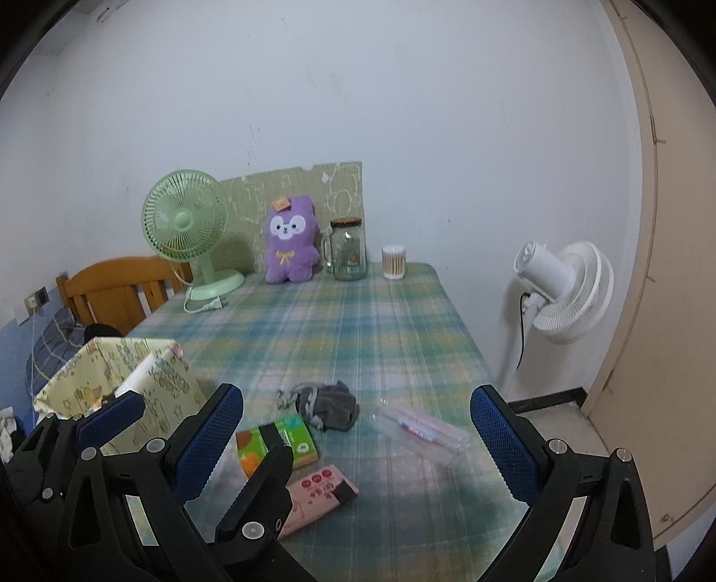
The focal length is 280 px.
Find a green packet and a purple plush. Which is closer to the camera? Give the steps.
Green packet: at (289, 429), depth ~ 24.8 cm
Purple plush: at (289, 231), depth ~ 63.3 cm
Compare the depths: 24.8 < 63.3
Closer to the camera: green packet
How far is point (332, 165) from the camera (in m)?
0.638
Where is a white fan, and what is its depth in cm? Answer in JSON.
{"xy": [570, 284], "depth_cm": 52.7}
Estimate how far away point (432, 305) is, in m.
0.508
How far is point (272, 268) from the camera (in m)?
0.653
